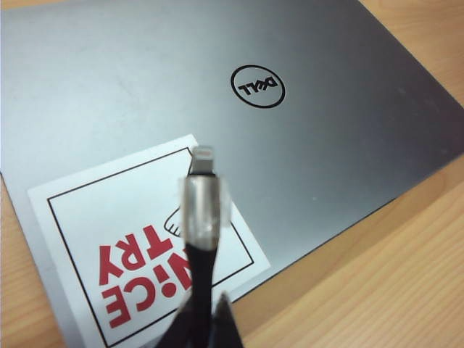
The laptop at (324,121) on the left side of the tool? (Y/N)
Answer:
N
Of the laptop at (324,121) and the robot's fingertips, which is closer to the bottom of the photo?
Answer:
the robot's fingertips
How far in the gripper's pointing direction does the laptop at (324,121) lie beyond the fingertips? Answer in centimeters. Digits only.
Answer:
15.8
